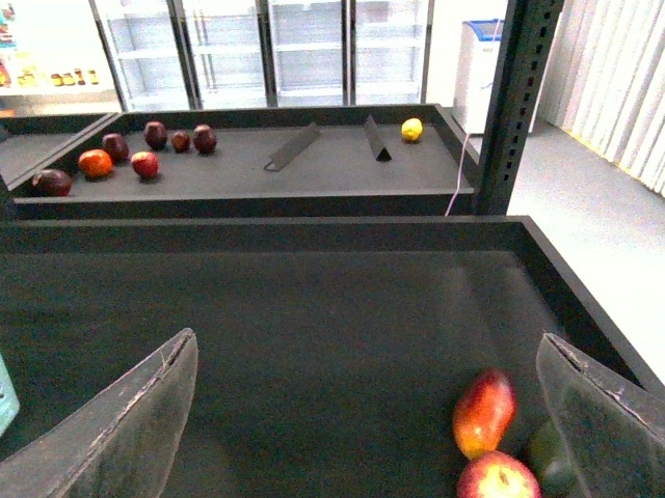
<question>Alignment to the red-and-yellow apple at 484,411, two components please: lateral and vertical.</question>
<answer>16.6 centimeters to the right / 32.5 centimeters down</answer>
<question>Robot self-check: advance 10 centimeters in gripper direction; still short of the red-and-yellow apple at 484,411?</question>
<answer>Yes</answer>
